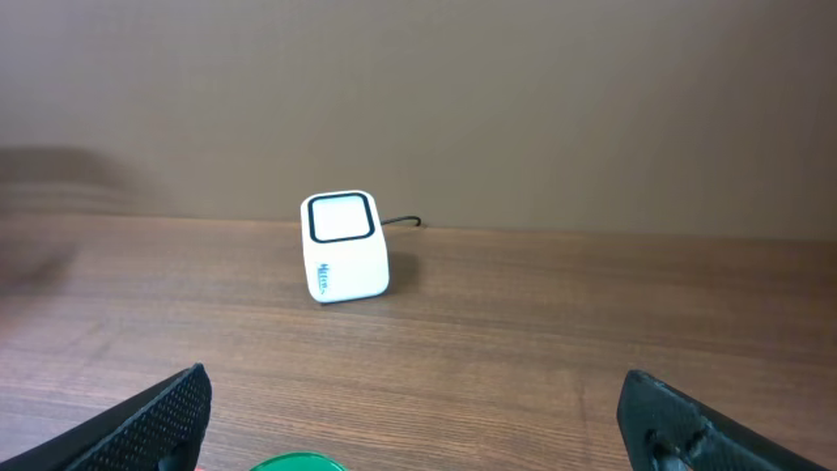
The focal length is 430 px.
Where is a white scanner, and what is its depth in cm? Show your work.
Position in the image: (344, 246)
Edges: (304, 251), (383, 240)
Span in pixels = sqrt((383 - 304)**2 + (251 - 240)**2) = 80 px
Actual span ~ 8.7 cm
Distance from the camera = focal length * actual span / span in pixels = 430 * 8.7 / 80 = 46.8 cm
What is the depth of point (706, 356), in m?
0.380
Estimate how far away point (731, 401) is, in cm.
33.4
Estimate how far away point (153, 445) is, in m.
0.075
